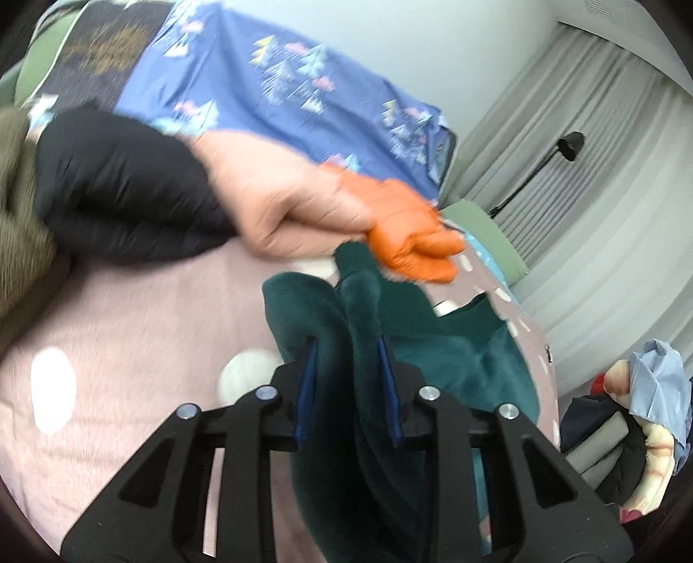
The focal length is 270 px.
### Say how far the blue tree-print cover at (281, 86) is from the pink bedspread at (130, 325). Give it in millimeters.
Estimated: 904 mm.

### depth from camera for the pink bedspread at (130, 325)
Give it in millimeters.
Estimated at 163 mm.

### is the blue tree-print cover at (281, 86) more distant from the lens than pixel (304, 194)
Yes.

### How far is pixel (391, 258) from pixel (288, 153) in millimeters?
Straight line: 215 mm.

